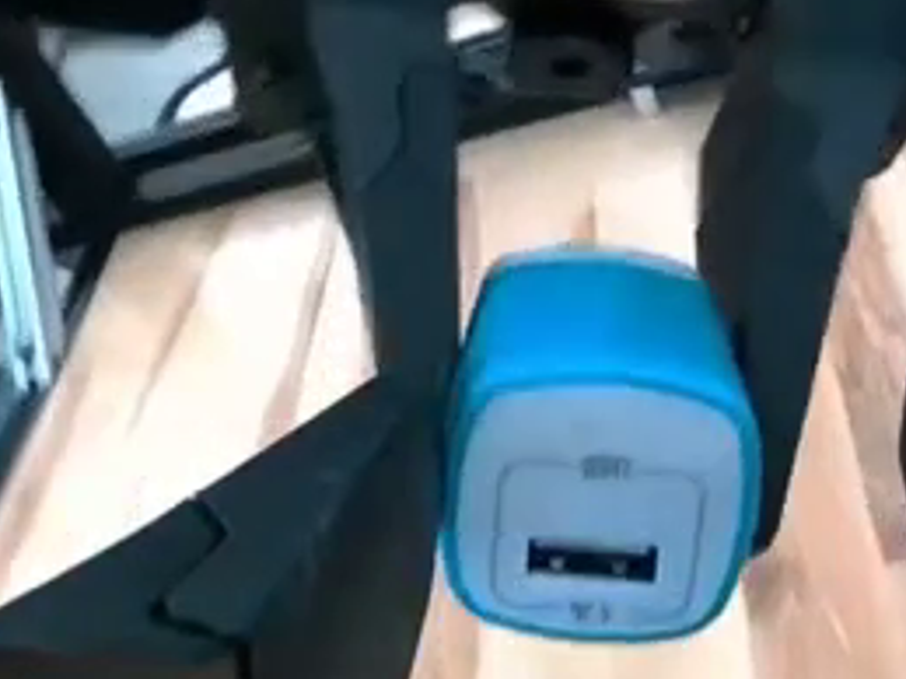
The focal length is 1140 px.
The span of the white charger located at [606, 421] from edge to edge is 28 mm.
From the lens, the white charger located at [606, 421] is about 101 mm away.
